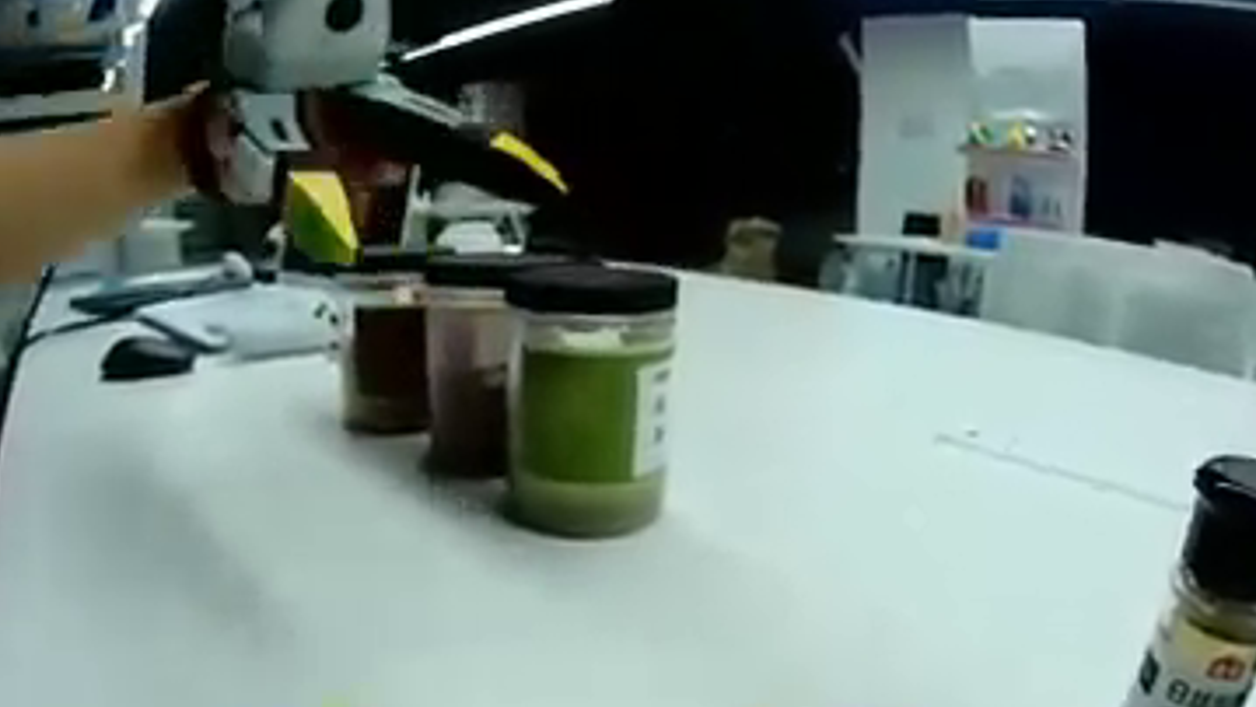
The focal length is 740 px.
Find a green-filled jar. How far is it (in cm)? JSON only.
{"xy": [596, 341], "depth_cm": 32.7}
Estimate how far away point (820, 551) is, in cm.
33.2
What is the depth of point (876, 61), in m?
5.028
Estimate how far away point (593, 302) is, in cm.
32.4
